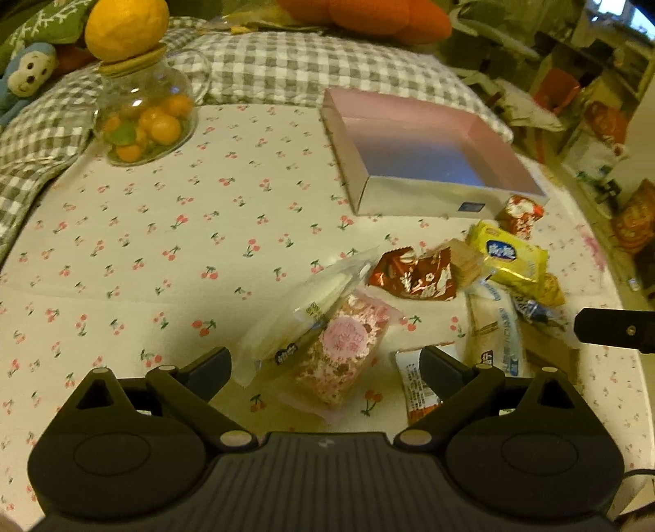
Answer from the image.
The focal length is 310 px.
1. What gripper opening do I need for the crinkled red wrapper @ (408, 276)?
37 mm
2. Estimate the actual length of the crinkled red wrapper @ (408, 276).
64 mm
